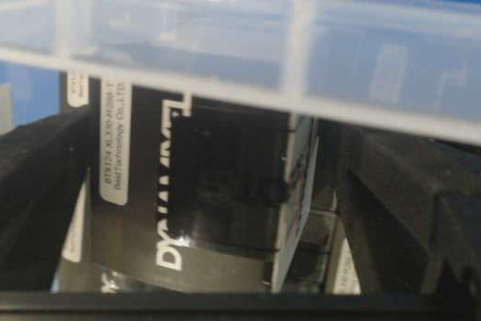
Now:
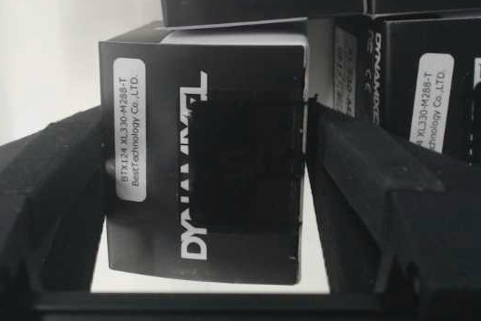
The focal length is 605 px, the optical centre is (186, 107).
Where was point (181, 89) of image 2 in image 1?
moved
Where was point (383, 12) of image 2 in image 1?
out of view
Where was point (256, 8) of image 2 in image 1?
out of view
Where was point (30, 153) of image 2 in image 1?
on the gripper
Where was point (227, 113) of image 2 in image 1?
moved
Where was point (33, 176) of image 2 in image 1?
on the gripper
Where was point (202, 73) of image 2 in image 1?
moved
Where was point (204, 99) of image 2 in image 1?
moved
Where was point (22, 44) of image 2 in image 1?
out of view
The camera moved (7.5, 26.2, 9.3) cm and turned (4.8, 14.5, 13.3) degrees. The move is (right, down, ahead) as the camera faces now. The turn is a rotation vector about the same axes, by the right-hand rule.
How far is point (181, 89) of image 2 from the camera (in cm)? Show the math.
Same point in image 1: it moved, so can't triangulate
Depth ≈ 13.6 cm
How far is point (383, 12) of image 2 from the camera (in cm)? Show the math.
Same point in image 1: out of view, so can't triangulate
Depth ≈ 14.1 cm
